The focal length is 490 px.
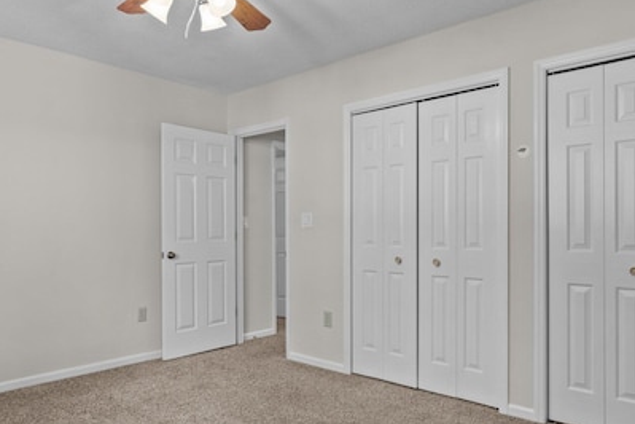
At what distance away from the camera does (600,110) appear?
2.63 m

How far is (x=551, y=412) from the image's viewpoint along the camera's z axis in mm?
2734

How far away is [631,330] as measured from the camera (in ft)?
8.14

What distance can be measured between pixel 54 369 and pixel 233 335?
59.2 inches

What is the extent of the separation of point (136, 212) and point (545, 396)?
3456mm

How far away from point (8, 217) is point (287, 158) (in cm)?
211

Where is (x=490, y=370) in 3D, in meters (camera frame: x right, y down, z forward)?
(1.11, 1.01, 3.01)

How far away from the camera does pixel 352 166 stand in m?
3.88

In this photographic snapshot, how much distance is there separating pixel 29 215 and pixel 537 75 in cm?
363

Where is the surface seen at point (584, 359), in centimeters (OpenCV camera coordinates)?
(152, 83, 263)

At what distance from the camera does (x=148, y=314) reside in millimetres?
4362

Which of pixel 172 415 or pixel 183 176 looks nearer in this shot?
pixel 172 415

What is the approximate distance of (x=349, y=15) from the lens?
123 inches

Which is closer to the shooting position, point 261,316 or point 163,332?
point 163,332

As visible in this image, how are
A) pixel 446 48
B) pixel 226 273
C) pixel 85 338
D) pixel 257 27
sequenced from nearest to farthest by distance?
pixel 257 27 < pixel 446 48 < pixel 85 338 < pixel 226 273

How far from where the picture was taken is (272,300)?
5.27 meters

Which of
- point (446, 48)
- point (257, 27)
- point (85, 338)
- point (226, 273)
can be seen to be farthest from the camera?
point (226, 273)

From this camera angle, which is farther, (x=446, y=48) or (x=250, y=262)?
(x=250, y=262)

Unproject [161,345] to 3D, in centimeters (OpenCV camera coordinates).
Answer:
(-136, 118, 440)

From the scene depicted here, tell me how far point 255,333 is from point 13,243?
2311 mm

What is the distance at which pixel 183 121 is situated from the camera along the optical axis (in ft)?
15.4

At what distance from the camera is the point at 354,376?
12.3ft

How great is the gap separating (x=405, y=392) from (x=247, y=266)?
2267 millimetres
